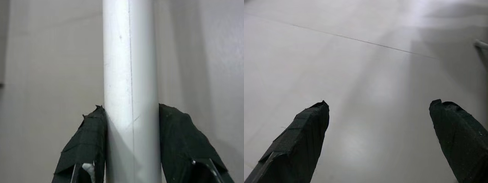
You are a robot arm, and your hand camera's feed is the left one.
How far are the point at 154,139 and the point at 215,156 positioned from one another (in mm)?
28

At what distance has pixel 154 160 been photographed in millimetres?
82

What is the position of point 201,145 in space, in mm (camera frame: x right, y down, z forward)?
(28, 19, 65)

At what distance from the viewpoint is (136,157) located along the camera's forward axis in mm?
80

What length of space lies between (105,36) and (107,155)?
59 millimetres

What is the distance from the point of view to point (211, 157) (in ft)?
0.200

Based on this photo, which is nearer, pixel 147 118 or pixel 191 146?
pixel 191 146

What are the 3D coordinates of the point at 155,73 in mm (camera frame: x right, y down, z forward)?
(17, -9, 93)

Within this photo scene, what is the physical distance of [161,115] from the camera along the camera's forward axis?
0.088m

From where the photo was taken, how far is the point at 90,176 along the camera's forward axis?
0.200 ft

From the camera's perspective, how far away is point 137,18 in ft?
0.301

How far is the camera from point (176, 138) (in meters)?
0.071

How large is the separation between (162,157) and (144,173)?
0.035ft

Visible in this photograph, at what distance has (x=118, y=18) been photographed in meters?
0.092

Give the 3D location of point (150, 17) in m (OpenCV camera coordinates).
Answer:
(0.014, -0.037, 0.095)

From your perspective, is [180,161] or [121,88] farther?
[121,88]

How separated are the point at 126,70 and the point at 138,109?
1.9cm

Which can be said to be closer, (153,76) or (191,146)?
(191,146)

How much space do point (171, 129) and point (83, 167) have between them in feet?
0.123

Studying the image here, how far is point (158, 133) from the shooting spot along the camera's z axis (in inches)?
3.41
